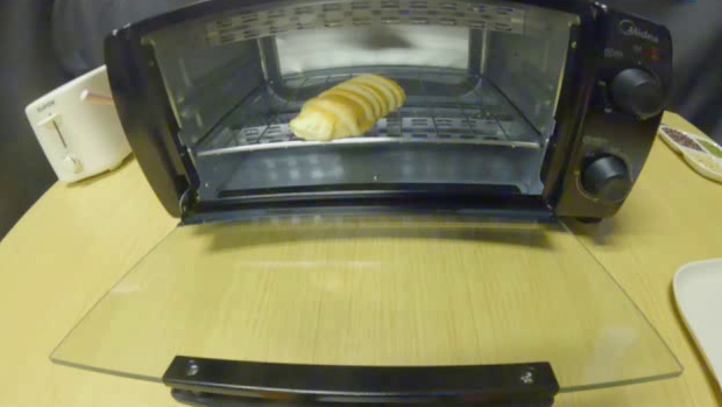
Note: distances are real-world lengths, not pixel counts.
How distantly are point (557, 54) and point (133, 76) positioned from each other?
25.5cm

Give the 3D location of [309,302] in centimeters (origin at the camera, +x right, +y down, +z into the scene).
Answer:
(-3.2, 6.7, 22.0)

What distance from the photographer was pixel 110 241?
29.8cm

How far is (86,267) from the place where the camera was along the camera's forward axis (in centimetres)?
27.0

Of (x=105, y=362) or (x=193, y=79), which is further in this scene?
(x=193, y=79)

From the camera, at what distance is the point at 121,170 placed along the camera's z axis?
436mm

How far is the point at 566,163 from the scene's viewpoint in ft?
0.735

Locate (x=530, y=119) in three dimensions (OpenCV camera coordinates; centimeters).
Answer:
(12.3, -7.9, 26.3)

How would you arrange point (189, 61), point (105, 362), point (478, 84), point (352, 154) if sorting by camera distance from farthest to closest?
point (478, 84) > point (352, 154) > point (189, 61) > point (105, 362)

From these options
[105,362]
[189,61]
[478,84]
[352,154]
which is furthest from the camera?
[478,84]

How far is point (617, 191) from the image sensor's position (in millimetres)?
218

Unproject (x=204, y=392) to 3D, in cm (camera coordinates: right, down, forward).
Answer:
(-6.0, 7.5, 11.6)

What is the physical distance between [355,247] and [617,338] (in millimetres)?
188

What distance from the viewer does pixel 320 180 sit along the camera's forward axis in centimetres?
28.3

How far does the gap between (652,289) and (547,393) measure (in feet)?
0.607

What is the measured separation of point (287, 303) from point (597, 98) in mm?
238

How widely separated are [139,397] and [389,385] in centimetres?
15.6

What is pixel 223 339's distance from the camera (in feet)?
0.649

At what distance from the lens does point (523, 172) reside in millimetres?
267

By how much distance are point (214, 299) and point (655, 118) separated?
12.51 inches

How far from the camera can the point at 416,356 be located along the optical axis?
0.182 meters

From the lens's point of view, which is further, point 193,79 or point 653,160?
point 653,160

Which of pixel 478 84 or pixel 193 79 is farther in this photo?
pixel 478 84
